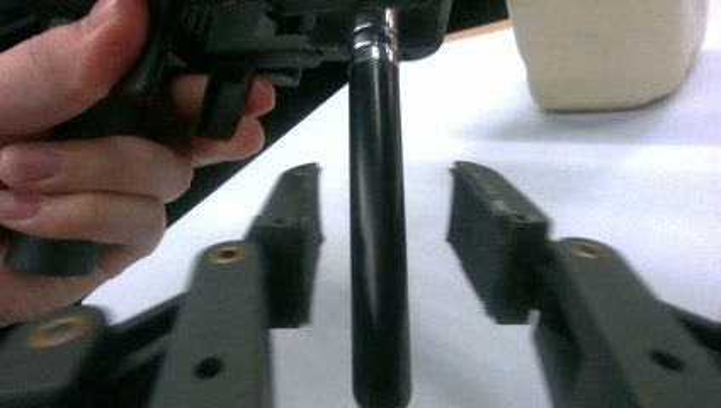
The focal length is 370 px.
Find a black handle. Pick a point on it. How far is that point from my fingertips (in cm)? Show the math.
Where the fingertips would meet: pixel (389, 225), depth ≈ 11.2 cm
Black handle: pixel (378, 221), depth ≈ 8.8 cm
Ahead = object depth - fingertip depth = 8.8 - 11.2 = -2.4 cm
Right of the fingertips ≈ -0.4 cm
Down from the fingertips ≈ -0.2 cm
Total distance = √(ahead² + right² + down²) = √((-2.4)² + (-0.4)² + (-0.2)²) = 2.4 cm
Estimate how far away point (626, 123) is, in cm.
20.9
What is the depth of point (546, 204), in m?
0.191
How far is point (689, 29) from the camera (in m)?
0.190
